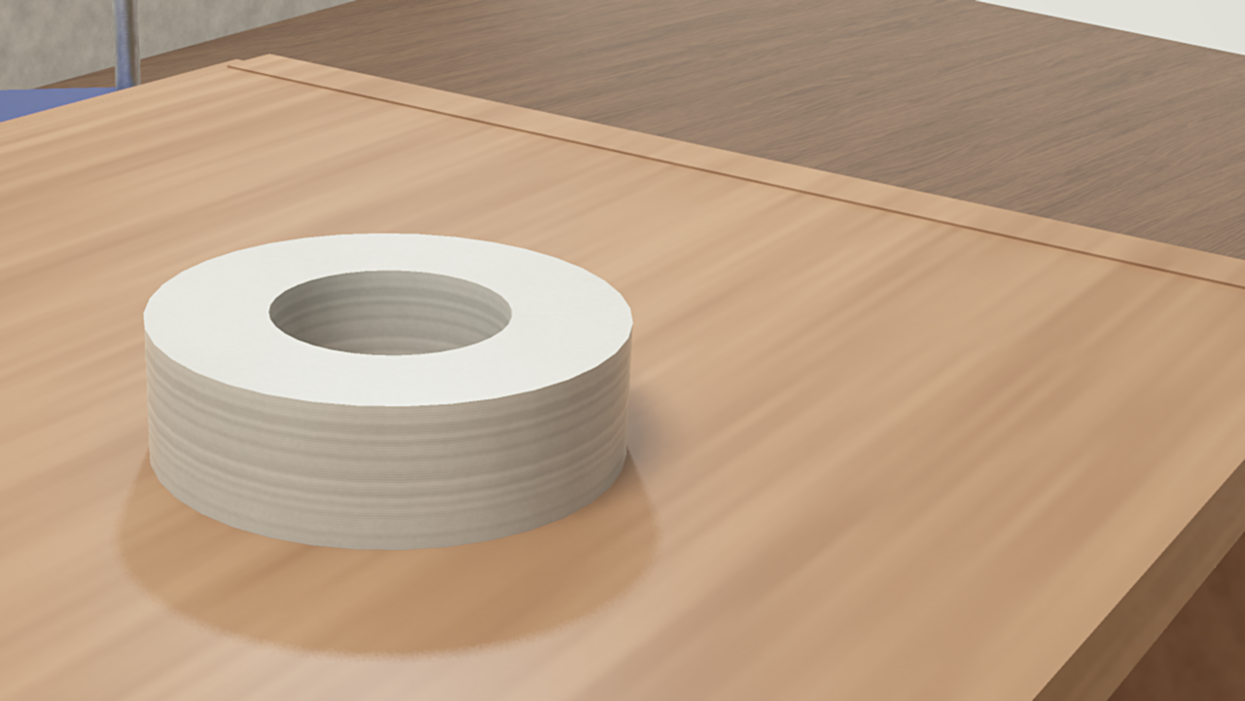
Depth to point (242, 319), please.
27.3 cm
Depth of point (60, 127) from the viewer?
41.9 cm
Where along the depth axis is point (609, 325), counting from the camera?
27.7 cm
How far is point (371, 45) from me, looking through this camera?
456.8 cm
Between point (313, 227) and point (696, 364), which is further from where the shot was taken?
point (313, 227)
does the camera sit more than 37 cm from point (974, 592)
nope
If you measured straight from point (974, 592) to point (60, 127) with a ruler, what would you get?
23.9 cm
